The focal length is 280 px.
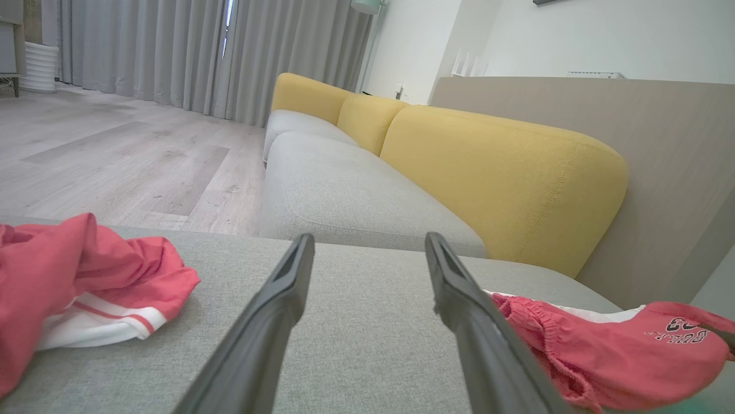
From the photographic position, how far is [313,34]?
3061mm

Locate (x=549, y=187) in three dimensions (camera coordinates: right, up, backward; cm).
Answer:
(45.1, 8.3, -69.2)

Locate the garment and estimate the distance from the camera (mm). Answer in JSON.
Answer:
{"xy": [608, 351], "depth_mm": 245}

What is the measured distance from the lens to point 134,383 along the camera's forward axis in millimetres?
162

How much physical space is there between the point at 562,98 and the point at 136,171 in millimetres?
1836

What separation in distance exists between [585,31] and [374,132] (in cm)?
111.9

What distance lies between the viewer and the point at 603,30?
1.141 metres

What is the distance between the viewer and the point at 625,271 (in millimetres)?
764

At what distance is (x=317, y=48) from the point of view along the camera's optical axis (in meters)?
3.129

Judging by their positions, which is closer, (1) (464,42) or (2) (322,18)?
(1) (464,42)

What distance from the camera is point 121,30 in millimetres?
2535

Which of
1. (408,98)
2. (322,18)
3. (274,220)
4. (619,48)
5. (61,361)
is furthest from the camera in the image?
(322,18)

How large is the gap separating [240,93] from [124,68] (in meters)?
1.083

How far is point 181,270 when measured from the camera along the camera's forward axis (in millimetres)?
223

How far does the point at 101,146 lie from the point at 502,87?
6.726ft

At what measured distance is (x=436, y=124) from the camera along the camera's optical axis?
1.192 metres

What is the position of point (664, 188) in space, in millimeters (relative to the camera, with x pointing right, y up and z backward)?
(781, 83, -707)

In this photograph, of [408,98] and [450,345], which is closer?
[450,345]
